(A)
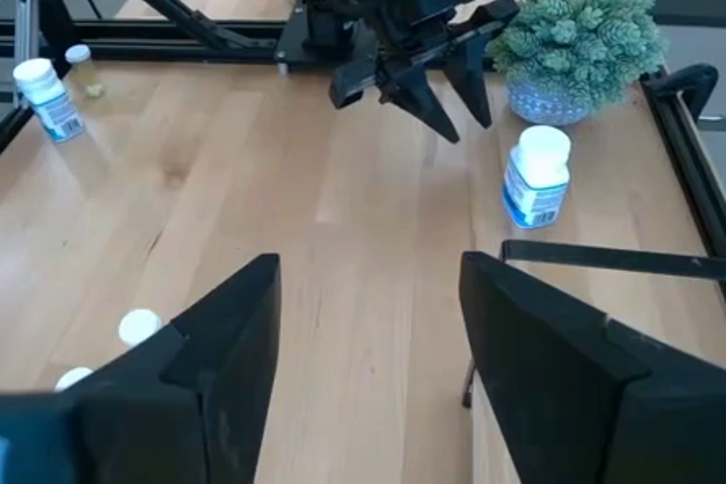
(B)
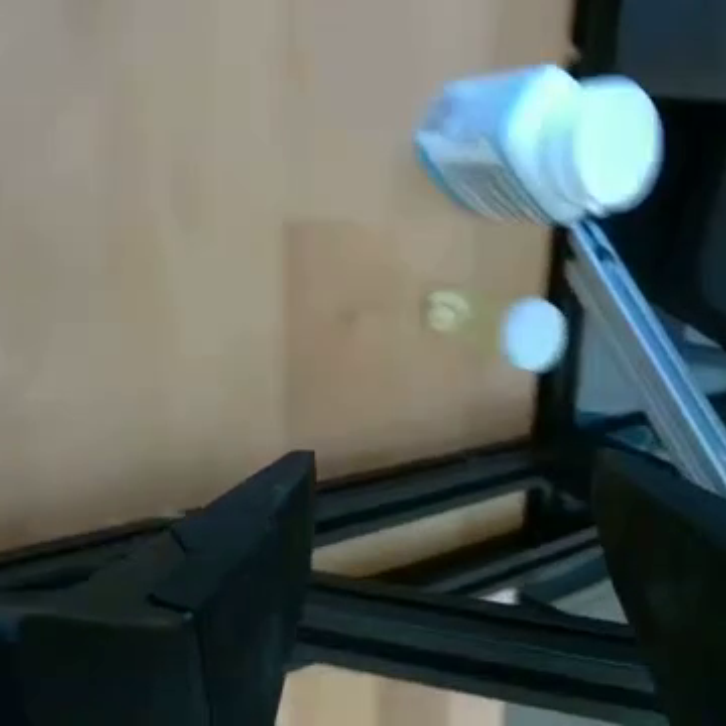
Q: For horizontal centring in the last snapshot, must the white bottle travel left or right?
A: Left
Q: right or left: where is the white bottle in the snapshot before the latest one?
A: Right
